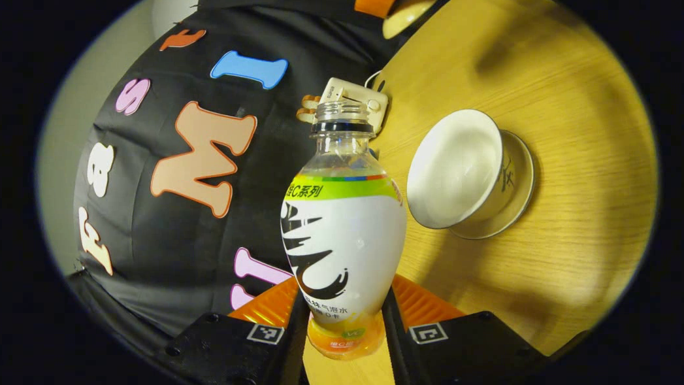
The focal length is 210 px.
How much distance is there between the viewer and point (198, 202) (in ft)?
1.730

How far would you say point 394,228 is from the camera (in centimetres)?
8.4

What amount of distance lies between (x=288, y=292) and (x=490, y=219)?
0.143 metres

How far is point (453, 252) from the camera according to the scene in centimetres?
14.8

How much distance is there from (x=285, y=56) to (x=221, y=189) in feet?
2.000

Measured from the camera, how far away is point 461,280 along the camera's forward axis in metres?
0.128

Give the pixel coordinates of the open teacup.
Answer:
[458, 169]

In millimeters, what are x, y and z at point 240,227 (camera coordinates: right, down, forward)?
(-299, 120, 559)

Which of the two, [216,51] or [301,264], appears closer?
[301,264]

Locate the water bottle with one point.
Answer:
(343, 228)

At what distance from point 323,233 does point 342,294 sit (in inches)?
1.34

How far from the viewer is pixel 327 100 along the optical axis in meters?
0.391

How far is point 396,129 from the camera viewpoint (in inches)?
15.20

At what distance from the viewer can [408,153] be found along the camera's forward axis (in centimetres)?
31.4

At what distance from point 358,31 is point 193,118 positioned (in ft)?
2.528

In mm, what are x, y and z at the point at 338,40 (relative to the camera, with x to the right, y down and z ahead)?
(-19, -711, 650)

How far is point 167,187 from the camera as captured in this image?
495 mm

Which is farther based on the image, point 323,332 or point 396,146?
point 396,146

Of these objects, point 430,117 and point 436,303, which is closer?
point 436,303
